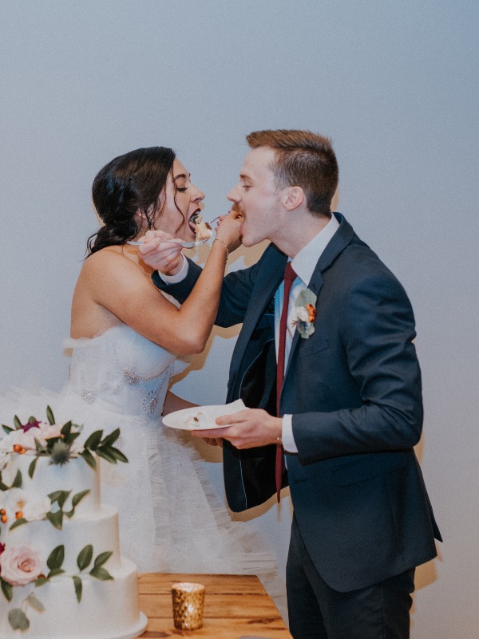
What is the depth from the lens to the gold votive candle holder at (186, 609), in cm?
206.1
